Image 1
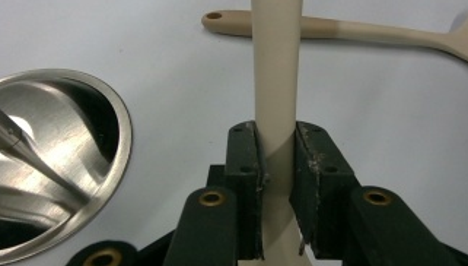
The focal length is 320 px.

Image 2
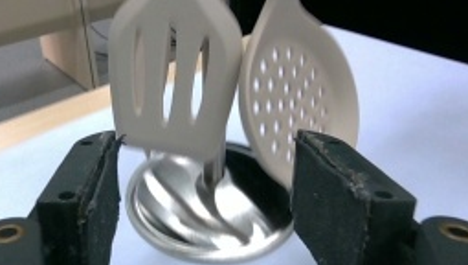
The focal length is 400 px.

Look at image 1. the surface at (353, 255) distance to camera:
71 mm.
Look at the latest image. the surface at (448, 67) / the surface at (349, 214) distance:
565 mm.
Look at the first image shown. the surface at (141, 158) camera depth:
222 mm.
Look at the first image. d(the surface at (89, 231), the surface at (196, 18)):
202 mm.
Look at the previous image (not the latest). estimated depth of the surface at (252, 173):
75 mm.
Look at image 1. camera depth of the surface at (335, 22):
270 mm.
